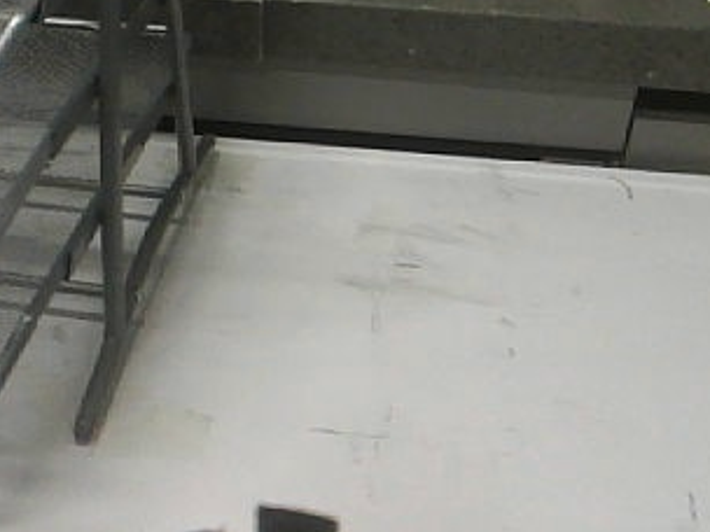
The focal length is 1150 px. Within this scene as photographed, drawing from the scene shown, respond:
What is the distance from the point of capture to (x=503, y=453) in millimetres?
507

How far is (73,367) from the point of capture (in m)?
0.532

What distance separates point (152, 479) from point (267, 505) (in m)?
0.050

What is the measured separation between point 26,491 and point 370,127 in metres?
0.353

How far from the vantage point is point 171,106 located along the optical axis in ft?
2.250

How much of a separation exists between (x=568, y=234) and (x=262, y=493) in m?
0.273

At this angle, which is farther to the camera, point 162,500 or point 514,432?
point 514,432

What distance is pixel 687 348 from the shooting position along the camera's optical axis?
1.911 feet

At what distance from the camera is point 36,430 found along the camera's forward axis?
1.614 ft

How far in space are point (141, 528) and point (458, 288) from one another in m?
0.234

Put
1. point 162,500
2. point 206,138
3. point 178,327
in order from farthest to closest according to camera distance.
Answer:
point 206,138 > point 178,327 > point 162,500

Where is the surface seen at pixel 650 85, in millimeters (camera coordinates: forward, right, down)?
(697, 170, -105)

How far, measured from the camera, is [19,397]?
510 mm

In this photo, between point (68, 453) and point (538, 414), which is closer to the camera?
point (68, 453)

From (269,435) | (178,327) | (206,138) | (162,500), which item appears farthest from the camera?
(206,138)

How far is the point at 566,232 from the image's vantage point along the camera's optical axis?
66.9 cm

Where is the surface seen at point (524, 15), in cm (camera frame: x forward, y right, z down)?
(68.1, 9.6, -14.4)

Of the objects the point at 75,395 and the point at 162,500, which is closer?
the point at 162,500

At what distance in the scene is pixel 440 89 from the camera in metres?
0.712

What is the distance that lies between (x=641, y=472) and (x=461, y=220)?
0.211 m

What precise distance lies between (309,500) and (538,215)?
10.77 inches

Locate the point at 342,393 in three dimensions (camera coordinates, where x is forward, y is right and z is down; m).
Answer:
(0.533, -0.006, 0.059)

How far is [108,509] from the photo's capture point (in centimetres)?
45.8
